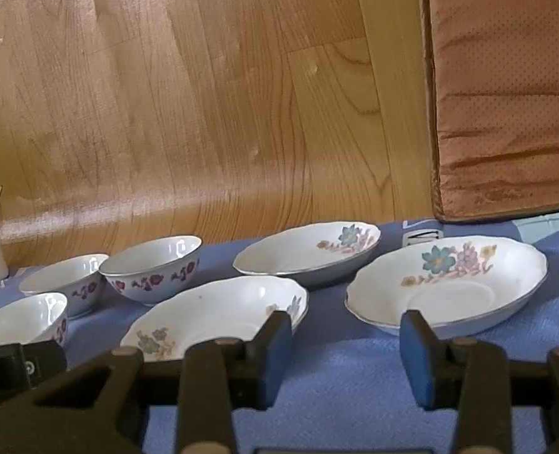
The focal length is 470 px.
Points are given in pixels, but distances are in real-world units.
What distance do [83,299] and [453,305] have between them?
0.288 m

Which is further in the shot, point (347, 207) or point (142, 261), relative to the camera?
point (347, 207)

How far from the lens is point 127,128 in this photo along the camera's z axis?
0.559 metres

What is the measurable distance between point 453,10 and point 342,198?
0.229m

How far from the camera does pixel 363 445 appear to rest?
0.548 feet

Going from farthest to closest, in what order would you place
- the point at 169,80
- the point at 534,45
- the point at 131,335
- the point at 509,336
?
the point at 169,80 → the point at 534,45 → the point at 131,335 → the point at 509,336

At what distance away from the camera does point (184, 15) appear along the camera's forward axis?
48.9 centimetres

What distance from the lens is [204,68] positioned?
506 millimetres

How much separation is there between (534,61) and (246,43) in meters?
0.304

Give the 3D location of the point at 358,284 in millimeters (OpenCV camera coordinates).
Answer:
(46, 34, 271)

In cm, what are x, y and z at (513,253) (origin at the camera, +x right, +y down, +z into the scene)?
(14.0, 1.7, 25.7)

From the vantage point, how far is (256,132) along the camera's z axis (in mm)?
517

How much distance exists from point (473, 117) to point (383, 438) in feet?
1.183

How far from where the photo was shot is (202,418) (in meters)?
0.069

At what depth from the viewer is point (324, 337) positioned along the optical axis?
257 millimetres

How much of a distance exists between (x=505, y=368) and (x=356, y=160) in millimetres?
430

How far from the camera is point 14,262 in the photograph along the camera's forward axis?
62.8 centimetres

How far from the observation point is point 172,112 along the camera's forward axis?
535 mm

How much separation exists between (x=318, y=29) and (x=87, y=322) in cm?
36.1

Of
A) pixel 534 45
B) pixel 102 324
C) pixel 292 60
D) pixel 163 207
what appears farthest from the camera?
pixel 163 207

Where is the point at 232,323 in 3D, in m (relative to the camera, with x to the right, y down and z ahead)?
(-0.031, 0.062, 0.295)

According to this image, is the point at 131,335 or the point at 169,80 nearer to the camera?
the point at 131,335

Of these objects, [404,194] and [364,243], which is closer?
[364,243]
